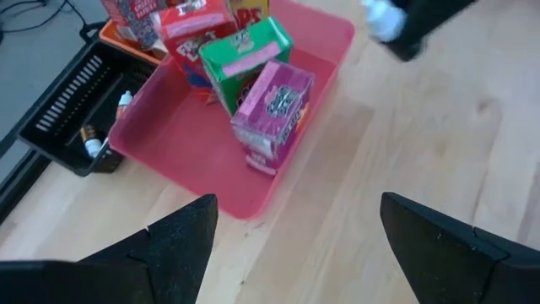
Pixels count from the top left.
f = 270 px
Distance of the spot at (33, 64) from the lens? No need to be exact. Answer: 150 centimeters
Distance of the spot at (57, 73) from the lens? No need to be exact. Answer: 146 centimeters
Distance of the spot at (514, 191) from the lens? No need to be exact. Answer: 30 centimeters
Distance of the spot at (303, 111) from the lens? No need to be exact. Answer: 25 centimeters
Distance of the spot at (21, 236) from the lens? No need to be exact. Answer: 33 centimeters
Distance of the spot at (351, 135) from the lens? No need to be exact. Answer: 34 centimeters
